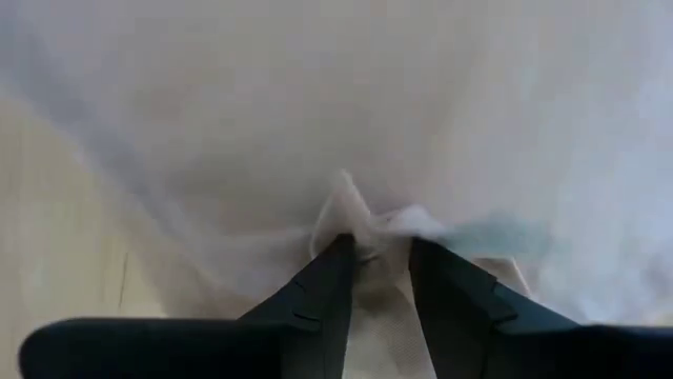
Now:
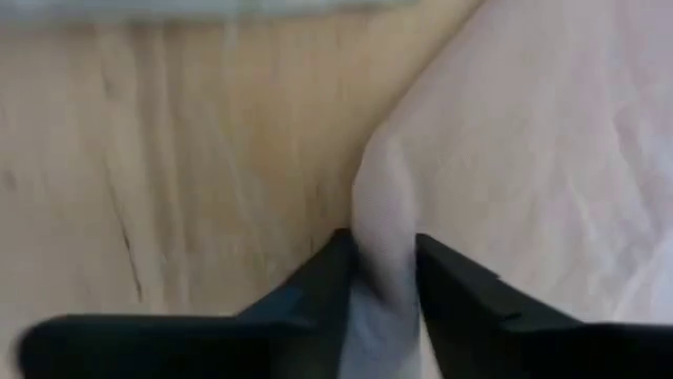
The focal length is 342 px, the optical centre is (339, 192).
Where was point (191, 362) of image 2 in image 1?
on the gripper
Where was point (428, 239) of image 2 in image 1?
on the gripper
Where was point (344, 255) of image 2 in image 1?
on the gripper
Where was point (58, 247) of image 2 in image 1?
out of view
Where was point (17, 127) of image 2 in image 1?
out of view
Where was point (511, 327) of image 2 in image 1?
on the gripper
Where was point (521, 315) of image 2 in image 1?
on the gripper
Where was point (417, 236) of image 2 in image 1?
on the gripper
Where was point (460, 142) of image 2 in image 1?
out of view
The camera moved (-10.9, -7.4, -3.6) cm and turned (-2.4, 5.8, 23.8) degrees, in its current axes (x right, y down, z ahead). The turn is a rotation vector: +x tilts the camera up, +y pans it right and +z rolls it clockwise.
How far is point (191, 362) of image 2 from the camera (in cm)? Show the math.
In image 1: it moves with the camera, so can't triangulate
Depth by eye ≈ 3.6 cm
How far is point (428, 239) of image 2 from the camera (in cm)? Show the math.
In image 1: it moves with the camera, so can't triangulate
Depth by eye ≈ 9.8 cm
